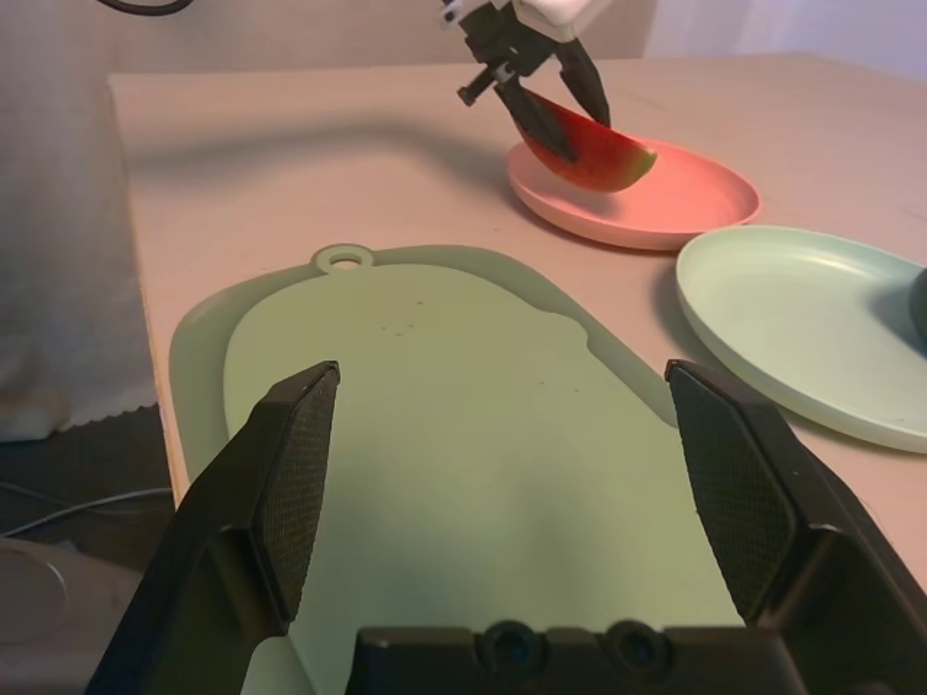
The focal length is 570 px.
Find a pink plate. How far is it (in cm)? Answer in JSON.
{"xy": [690, 194], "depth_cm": 45.8}
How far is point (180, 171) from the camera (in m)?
0.43
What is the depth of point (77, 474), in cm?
104.2
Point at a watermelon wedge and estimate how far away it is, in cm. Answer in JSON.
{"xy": [613, 159], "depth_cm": 38.9}
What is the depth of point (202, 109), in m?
0.55
